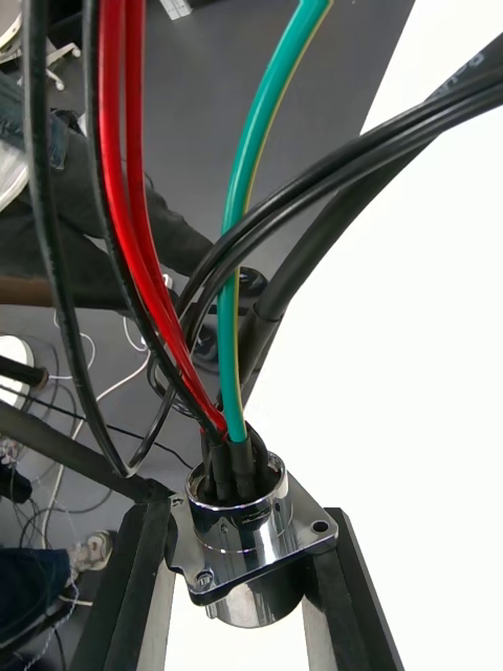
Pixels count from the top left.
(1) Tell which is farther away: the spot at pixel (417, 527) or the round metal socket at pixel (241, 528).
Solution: the spot at pixel (417, 527)
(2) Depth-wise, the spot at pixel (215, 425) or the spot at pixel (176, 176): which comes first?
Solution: the spot at pixel (215, 425)
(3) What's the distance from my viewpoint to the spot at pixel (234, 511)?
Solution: 9.2 centimetres
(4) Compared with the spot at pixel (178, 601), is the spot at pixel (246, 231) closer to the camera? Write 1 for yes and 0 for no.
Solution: 1
